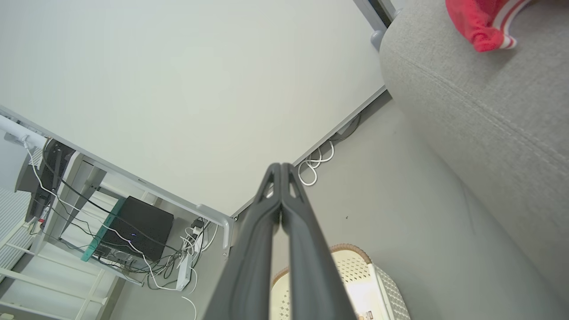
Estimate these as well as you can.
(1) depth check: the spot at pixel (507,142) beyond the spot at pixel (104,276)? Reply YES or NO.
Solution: NO
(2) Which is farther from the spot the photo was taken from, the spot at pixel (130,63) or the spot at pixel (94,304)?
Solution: The spot at pixel (94,304)
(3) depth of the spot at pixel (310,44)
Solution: About 62.8 centimetres
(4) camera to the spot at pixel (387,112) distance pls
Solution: About 75.5 centimetres
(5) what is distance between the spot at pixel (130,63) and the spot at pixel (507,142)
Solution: About 81.3 centimetres
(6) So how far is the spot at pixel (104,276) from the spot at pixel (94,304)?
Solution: About 27.4 centimetres
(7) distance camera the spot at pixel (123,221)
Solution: About 170.6 centimetres
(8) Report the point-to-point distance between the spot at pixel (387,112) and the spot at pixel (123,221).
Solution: About 201.2 centimetres
